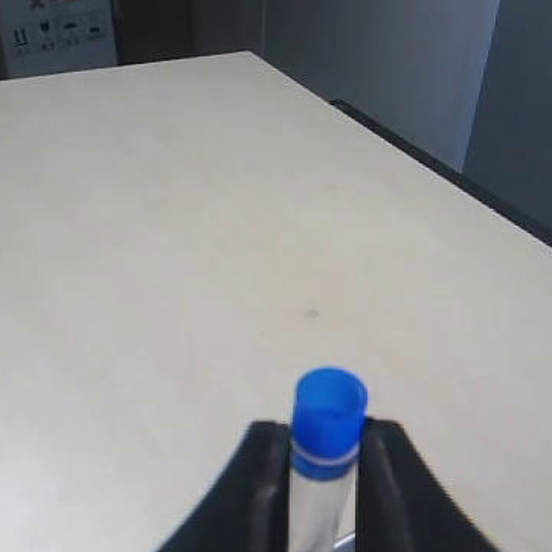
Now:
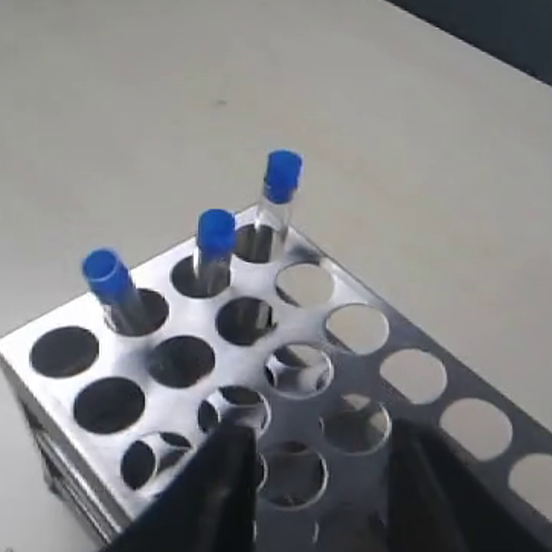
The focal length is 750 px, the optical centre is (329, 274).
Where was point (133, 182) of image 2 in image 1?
[209, 405]
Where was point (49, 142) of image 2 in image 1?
[124, 344]
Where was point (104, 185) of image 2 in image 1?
[176, 406]
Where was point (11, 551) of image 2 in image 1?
out of view
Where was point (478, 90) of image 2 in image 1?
out of view
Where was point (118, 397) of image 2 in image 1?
out of view
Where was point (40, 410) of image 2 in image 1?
out of view
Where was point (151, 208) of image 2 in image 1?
[226, 443]
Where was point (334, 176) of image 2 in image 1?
[440, 423]
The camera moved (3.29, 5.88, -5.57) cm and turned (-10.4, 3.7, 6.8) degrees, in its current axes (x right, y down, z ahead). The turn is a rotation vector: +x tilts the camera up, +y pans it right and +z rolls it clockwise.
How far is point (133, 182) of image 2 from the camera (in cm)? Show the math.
Match in image 1: (209, 405)
Lens distortion: small
With the camera's turn undone = (209, 405) rotated by (10.4, -3.7, -6.8) degrees = (169, 285)
Shift in y = 285 − 182 = 103 px
Pixels from centre = 285 − 274 = 11 px
Depth = (focal length × move down − pixels from centre × move ahead) / shift = (750 × 5.88 − 11 × (-5.57)) / 103 = (4410 − (-61.27)) / 103 = 4471.27 / 103 = 43.4 cm
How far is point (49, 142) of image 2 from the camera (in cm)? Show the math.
Match in image 1: (124, 344)
Lens distortion: small
With the camera's turn undone = (124, 344) rotated by (10.4, -3.7, -6.8) degrees = (74, 235)
Shift in y = 235 − 142 = 93 px
Pixels from centre = 235 − 274 = -39 px
Depth = (focal length × move down − pixels from centre × move ahead) / shift = (750 × 5.88 − (-39) × (-5.57)) / 93 = (4410 − 217.23) / 93 = 4192.77 / 93 = 45.1 cm
